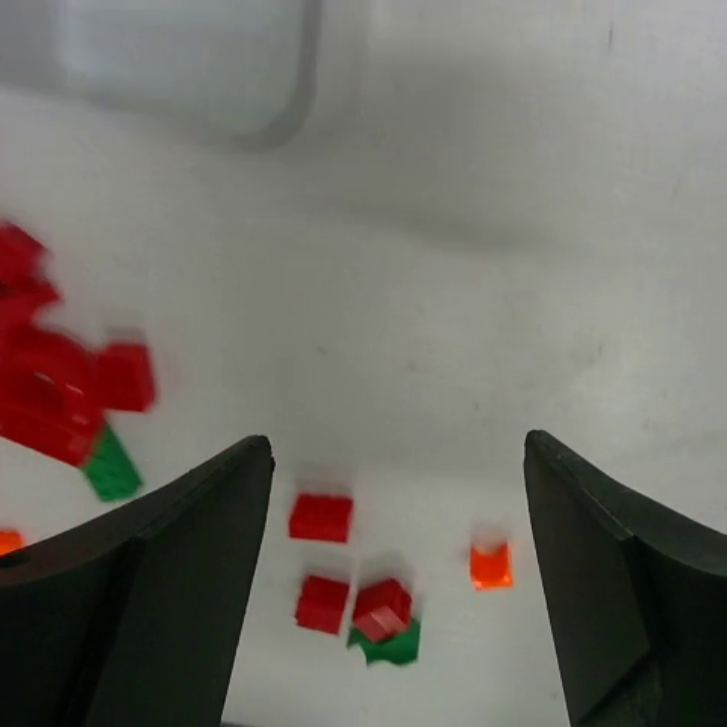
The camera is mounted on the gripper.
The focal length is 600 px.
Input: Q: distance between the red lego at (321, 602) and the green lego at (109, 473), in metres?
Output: My estimate is 0.104 metres.
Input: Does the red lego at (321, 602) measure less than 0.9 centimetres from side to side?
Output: no
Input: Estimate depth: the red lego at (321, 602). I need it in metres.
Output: 0.260 metres.
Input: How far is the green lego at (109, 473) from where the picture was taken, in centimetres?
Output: Depth: 23.9 centimetres.
